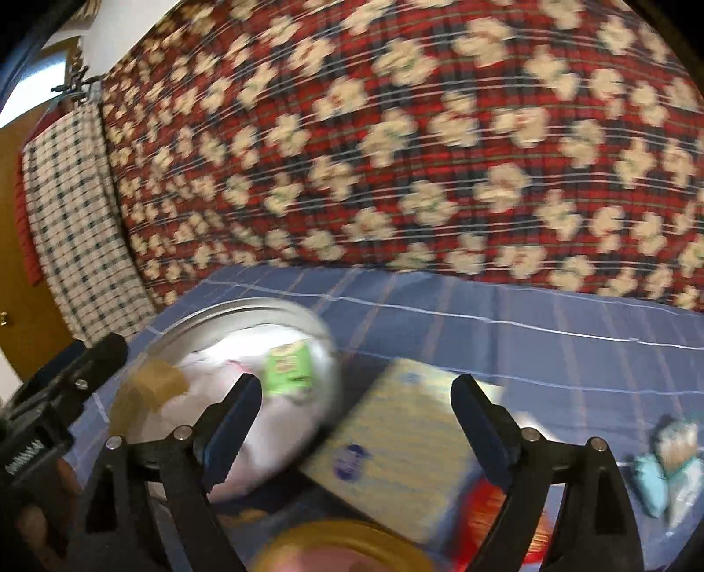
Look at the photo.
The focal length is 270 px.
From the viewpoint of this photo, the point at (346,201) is 40 centimetres away.
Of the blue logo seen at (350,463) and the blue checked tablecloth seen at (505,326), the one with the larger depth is the blue checked tablecloth.
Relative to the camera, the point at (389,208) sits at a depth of 38 centimetres.
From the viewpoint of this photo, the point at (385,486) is 14 centimetres away.
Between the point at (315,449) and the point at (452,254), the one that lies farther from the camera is the point at (452,254).
